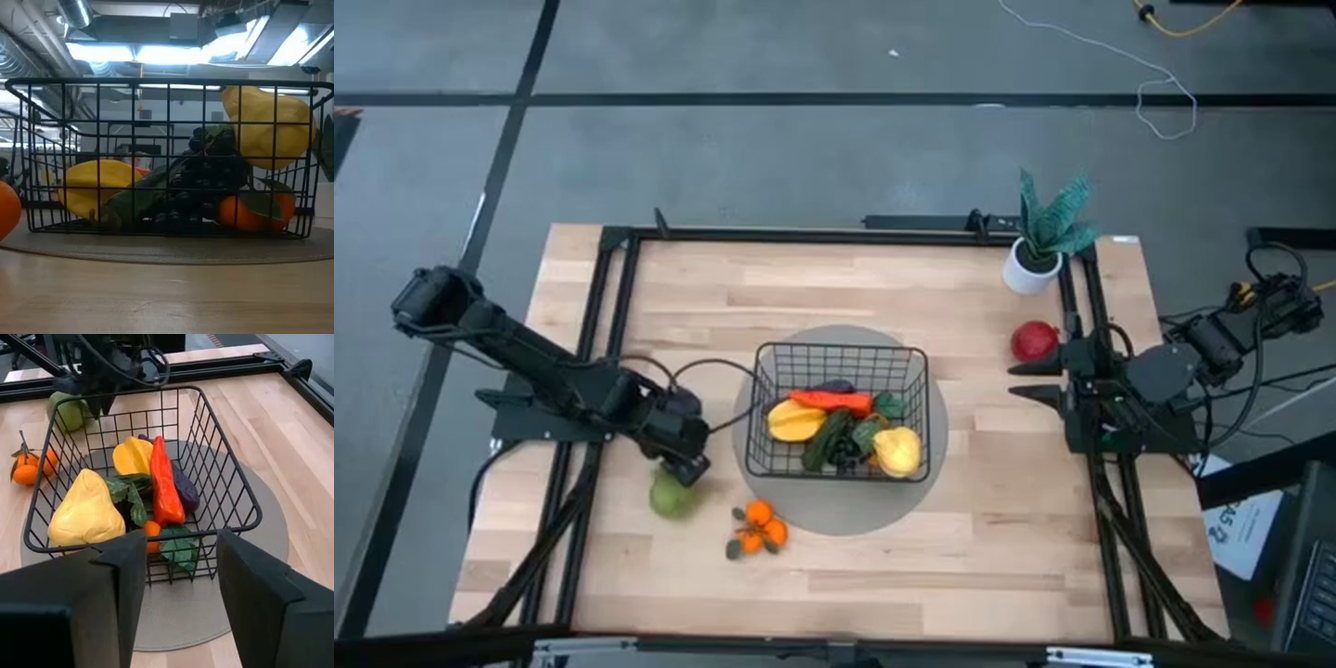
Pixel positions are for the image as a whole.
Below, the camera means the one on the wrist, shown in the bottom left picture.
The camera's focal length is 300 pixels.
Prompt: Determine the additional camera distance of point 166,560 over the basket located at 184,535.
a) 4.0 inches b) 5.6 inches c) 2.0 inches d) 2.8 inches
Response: a

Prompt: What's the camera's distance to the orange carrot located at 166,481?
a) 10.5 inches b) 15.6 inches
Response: b

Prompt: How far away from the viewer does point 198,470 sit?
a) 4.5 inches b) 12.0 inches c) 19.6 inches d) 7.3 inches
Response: c

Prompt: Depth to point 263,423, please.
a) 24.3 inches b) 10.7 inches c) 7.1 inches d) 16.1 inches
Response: a

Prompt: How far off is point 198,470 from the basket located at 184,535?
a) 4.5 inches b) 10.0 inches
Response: b

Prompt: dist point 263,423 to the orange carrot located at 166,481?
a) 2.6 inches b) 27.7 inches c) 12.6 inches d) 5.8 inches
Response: c

